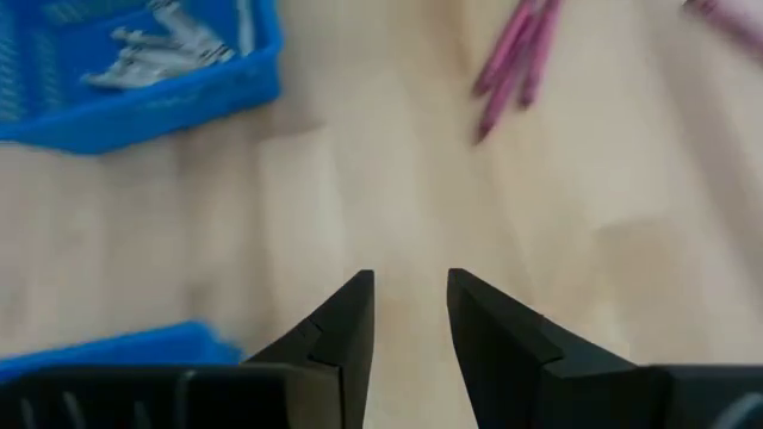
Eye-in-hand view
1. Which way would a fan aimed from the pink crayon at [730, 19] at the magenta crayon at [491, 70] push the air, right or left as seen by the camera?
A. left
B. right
A
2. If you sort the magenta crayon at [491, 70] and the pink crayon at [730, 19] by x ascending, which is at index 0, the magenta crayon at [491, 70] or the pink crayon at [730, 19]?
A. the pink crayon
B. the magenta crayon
B
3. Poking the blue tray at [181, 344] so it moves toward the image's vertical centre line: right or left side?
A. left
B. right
A
